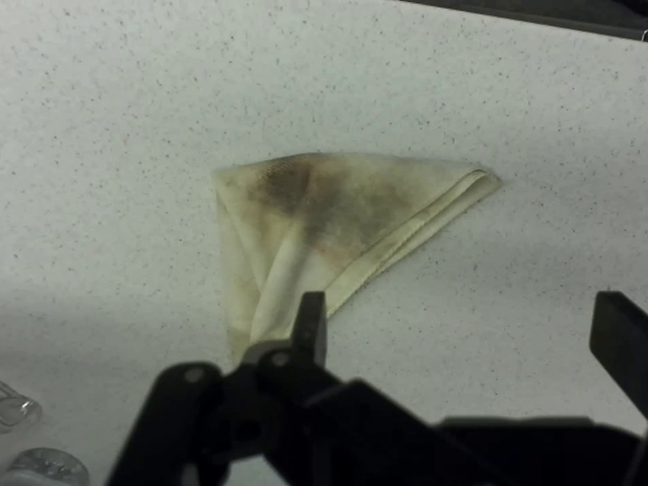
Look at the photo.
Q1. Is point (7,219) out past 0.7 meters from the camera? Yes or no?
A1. no

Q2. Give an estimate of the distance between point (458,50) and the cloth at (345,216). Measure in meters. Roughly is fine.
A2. 0.14

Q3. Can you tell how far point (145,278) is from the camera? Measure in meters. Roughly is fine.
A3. 0.41

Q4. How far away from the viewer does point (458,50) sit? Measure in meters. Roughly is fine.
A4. 0.32

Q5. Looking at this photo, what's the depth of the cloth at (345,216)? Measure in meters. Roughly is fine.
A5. 0.37

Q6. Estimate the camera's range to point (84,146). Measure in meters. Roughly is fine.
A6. 0.36

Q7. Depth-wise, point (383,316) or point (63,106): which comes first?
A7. point (63,106)

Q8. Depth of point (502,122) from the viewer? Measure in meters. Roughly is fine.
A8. 0.33

